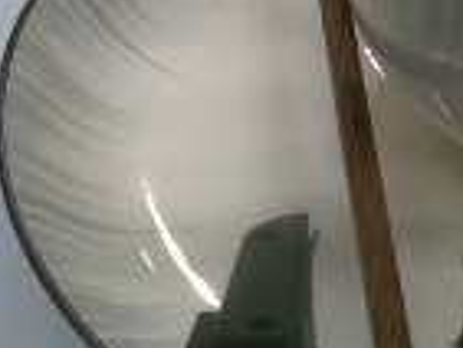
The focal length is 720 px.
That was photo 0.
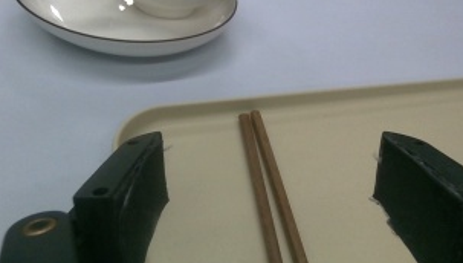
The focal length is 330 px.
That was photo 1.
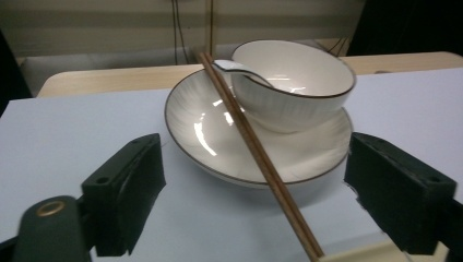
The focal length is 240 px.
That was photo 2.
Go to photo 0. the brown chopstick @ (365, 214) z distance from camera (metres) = 0.097
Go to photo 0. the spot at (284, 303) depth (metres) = 0.079
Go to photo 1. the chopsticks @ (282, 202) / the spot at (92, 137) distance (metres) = 0.121
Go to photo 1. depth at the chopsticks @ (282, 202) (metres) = 0.189
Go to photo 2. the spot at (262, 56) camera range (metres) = 0.254
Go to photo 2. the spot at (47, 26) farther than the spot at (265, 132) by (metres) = 0.968
